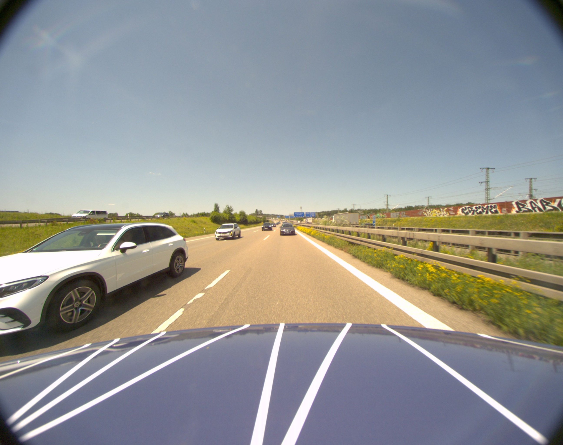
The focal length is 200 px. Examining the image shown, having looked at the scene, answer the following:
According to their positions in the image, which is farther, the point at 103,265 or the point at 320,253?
the point at 320,253

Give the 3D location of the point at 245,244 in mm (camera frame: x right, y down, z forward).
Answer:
(-3004, 1550, 15813)

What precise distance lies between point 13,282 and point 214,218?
65.2m

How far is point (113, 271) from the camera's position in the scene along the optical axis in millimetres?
3706

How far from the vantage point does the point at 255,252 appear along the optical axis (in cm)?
1126

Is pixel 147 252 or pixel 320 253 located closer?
pixel 147 252

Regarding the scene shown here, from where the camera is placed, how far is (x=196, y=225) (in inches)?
1804

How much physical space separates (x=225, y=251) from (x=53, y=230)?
19.1m

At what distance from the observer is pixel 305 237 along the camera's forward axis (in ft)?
66.9

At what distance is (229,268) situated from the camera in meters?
7.53

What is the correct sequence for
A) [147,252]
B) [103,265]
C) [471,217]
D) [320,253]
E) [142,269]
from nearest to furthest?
[103,265]
[142,269]
[147,252]
[320,253]
[471,217]

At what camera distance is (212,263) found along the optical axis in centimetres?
854

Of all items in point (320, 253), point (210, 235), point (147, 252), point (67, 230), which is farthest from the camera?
point (210, 235)

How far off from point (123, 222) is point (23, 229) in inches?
471

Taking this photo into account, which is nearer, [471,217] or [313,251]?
[313,251]

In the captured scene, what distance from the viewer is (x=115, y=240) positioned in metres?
4.34

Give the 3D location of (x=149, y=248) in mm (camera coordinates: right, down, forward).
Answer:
(-3257, 592, 4845)

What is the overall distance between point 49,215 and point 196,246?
115 ft

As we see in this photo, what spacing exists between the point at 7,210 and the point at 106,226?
16769 millimetres

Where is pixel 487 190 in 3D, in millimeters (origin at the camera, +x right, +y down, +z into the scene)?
(47314, -7865, 45633)

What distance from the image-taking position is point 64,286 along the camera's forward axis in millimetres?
2911

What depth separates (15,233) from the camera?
51.3 feet

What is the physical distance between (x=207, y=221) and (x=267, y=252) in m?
53.8
